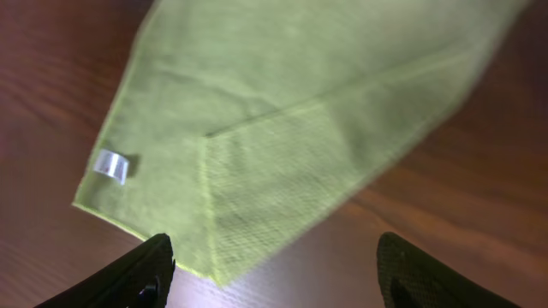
fingertip-to-green fabric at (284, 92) distance (meters): 0.160
the tag offset from fingertips along pointing direction (meters): 0.158
the tag lateral position vs fingertips (meters; count right as positive): -0.151
